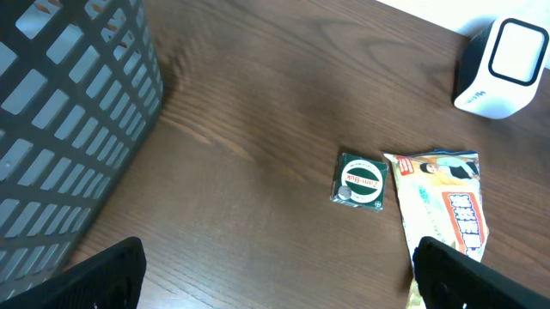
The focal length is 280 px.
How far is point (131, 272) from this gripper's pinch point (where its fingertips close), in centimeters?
4.7

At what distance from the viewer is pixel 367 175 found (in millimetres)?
360

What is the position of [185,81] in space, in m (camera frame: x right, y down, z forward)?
(-0.132, -0.105, 0.399)

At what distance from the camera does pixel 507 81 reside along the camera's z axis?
383mm

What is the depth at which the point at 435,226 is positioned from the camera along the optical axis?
1.108ft

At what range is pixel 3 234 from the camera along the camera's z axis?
0.179 m

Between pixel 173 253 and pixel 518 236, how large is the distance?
1.531 feet

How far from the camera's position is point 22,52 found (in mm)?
138

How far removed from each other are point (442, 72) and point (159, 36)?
0.452 m

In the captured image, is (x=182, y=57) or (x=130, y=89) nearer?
(x=130, y=89)

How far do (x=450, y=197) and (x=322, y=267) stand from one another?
178 millimetres

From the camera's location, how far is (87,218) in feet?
0.961

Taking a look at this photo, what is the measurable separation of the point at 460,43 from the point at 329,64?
0.245m

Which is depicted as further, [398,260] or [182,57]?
[182,57]

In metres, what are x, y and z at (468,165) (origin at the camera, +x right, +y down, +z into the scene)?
(0.247, 0.013, 0.357)

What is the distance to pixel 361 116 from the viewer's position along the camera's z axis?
415mm

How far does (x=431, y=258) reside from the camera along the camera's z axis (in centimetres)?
8.0

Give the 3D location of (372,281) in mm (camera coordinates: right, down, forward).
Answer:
(120, 160, 349)

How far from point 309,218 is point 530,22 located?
41.1 centimetres

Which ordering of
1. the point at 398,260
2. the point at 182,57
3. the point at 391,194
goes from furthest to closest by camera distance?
1. the point at 182,57
2. the point at 391,194
3. the point at 398,260

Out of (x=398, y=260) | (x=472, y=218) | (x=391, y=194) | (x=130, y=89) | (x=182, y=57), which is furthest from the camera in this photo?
(x=182, y=57)

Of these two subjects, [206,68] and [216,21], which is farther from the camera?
[216,21]

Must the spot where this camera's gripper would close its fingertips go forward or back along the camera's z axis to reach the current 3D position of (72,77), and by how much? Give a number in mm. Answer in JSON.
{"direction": "forward", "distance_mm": 84}

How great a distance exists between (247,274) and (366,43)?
39.3cm

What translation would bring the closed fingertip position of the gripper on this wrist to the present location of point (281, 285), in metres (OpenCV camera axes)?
(0.006, 0.124, 0.241)

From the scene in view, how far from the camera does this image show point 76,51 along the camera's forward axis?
6.81 inches

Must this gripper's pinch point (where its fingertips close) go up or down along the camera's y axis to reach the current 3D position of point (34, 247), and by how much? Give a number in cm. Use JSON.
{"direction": "down", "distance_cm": 4.0}
